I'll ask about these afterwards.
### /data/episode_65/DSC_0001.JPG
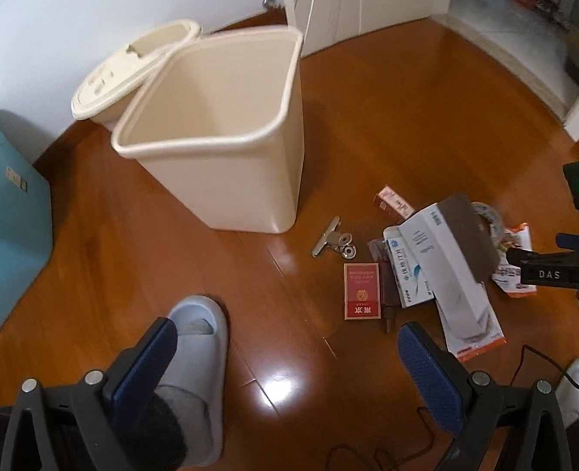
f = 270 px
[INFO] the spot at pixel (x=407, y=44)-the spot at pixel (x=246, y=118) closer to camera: The spot at pixel (x=246, y=118).
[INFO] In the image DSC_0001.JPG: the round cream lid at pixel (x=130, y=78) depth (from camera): 39.2 cm.
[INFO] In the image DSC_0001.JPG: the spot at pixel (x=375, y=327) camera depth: 40.4 cm.
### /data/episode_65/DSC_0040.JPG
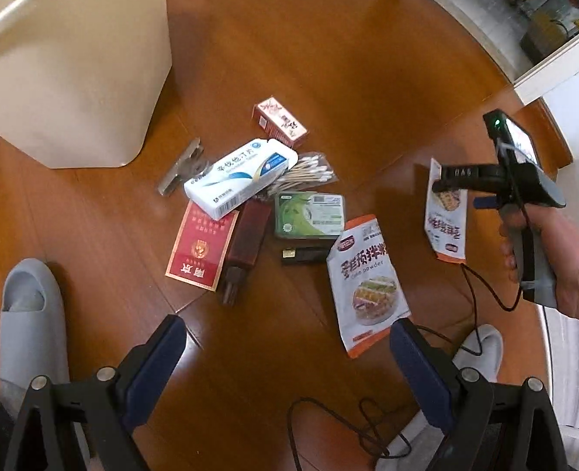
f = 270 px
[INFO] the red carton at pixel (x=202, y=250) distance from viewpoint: 28.7 cm.
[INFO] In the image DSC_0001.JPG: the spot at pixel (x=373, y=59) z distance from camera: 64.2 cm.
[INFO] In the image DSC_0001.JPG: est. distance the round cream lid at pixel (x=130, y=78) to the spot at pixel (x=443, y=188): 66.9 cm.
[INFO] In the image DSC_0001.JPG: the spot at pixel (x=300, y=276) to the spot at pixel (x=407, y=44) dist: 83.7 cm.
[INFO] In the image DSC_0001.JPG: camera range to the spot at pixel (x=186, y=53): 29.9 cm.
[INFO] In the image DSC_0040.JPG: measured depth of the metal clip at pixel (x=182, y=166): 29.2 cm.
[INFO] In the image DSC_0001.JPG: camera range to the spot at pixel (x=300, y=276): 44.8 cm.
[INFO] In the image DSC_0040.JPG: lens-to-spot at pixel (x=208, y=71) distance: 36.0 cm.
